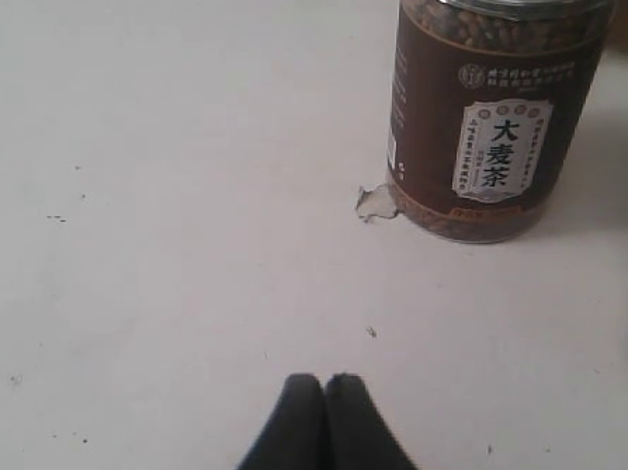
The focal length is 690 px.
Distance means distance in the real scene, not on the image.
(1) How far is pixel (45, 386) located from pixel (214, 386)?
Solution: About 6.1 centimeters
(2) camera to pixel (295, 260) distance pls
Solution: About 29.0 centimeters
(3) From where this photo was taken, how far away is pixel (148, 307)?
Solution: About 27.4 centimeters
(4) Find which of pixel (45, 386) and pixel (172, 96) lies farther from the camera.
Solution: Pixel (172, 96)
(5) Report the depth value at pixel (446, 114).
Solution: About 24.9 centimeters
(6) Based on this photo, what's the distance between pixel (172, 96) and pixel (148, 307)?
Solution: About 14.1 centimeters
